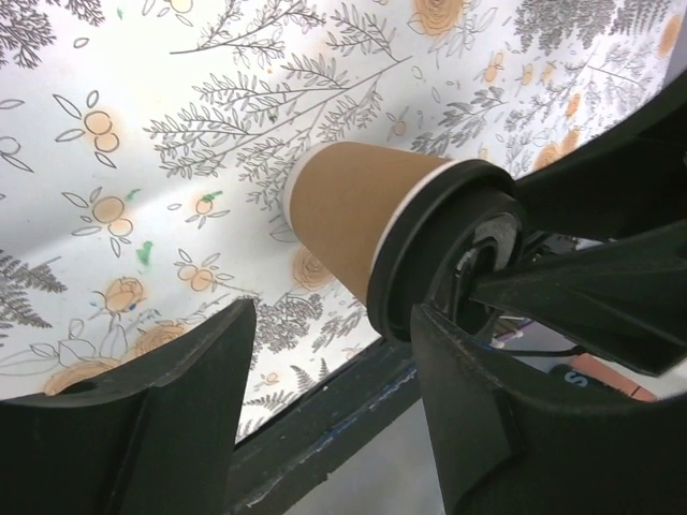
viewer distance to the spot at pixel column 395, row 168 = 6.8 inches
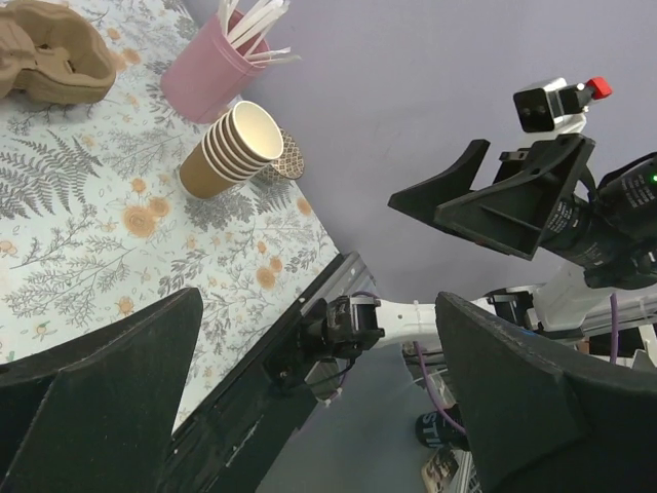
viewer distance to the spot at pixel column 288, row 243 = 29.5 inches
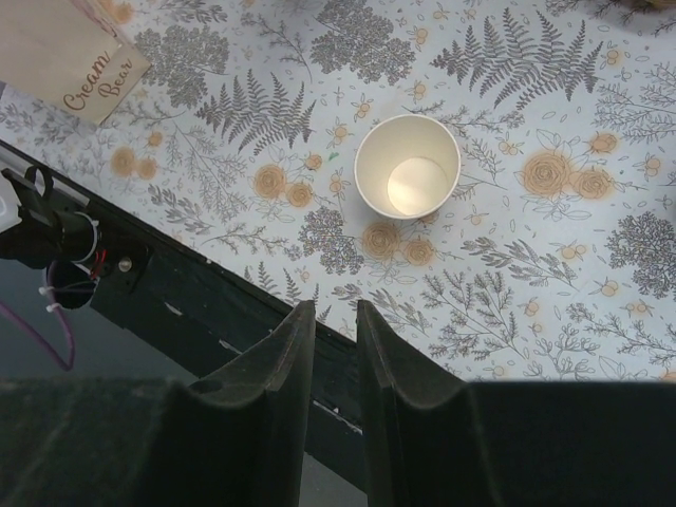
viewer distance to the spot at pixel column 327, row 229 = 17.9 inches
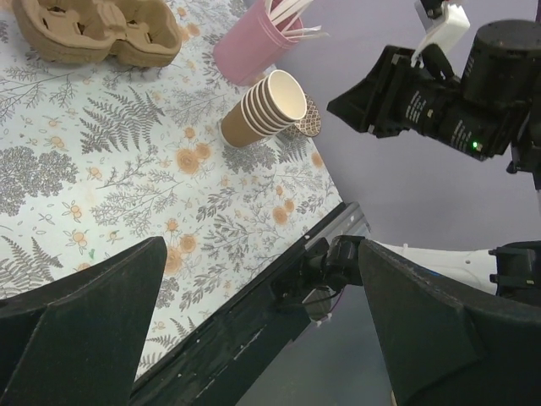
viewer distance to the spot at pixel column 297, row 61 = 32.2 inches
